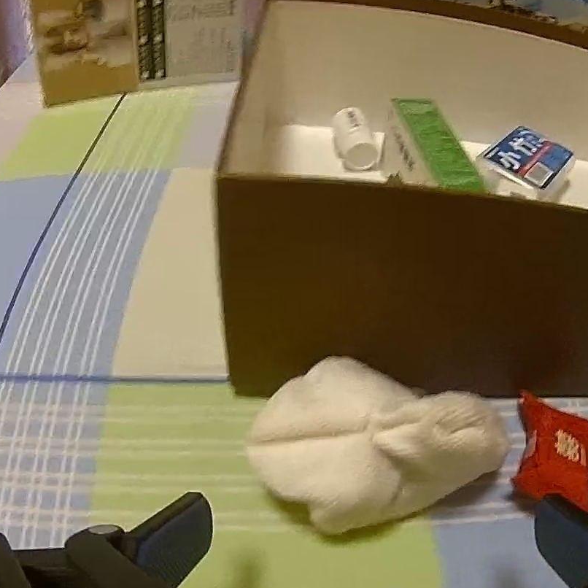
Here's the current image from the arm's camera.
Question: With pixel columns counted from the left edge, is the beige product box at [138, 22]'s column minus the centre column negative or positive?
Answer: negative

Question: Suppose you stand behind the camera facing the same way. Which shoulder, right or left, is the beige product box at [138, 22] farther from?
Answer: right

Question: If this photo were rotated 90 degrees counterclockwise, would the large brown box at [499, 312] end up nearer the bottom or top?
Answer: top

